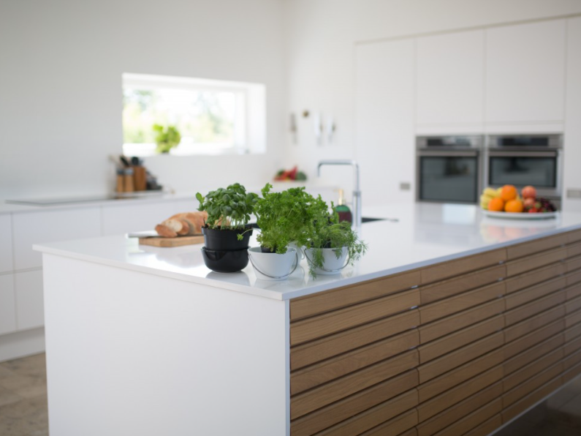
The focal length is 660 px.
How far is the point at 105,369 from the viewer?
2236mm

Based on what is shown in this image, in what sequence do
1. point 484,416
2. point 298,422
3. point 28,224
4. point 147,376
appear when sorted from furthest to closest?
point 28,224 > point 484,416 > point 147,376 > point 298,422

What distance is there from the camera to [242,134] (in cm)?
616

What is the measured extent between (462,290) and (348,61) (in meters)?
3.62

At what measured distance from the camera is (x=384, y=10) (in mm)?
5352

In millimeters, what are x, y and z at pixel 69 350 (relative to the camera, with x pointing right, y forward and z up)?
(-803, 2377, -480)

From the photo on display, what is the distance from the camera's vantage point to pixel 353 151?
5707 millimetres

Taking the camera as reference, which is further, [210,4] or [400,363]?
[210,4]

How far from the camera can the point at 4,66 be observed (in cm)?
419

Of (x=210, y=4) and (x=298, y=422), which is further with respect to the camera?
(x=210, y=4)

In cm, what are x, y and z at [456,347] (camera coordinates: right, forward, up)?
(60, 239, -47)

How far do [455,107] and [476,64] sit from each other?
1.11ft

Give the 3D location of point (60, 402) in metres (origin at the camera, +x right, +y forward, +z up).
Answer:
(-0.86, 2.45, -0.69)

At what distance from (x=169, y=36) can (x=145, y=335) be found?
3.61 m

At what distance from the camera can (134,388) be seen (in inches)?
84.0

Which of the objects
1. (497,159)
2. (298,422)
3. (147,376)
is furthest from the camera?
(497,159)

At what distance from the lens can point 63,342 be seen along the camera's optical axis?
2.41m

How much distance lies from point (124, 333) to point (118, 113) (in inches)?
119

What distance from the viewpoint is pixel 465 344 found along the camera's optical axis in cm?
243

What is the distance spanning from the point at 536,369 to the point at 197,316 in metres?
1.72

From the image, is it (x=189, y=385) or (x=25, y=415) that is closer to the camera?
(x=189, y=385)

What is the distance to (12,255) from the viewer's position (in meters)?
3.75

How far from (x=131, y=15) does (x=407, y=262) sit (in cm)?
359
